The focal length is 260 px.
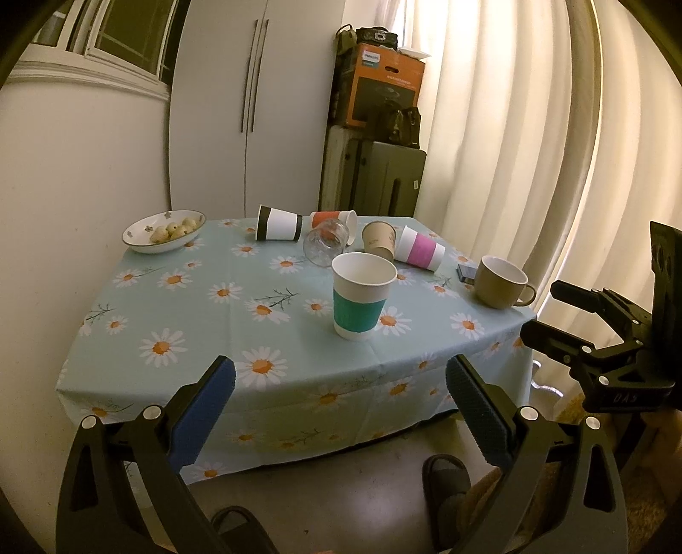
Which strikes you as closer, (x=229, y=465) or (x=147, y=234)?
(x=229, y=465)

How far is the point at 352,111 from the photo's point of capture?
122.4 centimetres

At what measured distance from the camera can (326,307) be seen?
0.377 meters

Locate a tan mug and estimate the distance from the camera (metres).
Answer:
(500, 282), 0.390 metres

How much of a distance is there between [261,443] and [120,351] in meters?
0.231

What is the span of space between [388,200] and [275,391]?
126.0cm

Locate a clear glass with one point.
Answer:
[326,242]

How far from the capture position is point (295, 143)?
147.2 cm

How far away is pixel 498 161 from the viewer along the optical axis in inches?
34.57

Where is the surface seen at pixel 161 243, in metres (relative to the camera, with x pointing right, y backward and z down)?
(-0.342, -0.409, -0.079)

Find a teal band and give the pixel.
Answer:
(359,315)

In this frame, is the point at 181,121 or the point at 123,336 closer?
the point at 123,336

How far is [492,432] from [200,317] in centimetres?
35.0

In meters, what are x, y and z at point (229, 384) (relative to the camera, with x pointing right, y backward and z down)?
(-0.049, -0.102, 0.043)

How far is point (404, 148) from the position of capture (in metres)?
1.194

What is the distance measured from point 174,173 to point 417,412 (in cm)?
172.9

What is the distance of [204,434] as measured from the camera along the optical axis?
0.076 metres

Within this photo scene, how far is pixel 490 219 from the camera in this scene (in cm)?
99.5

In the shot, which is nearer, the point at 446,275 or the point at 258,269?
the point at 258,269

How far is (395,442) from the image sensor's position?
59.7 cm
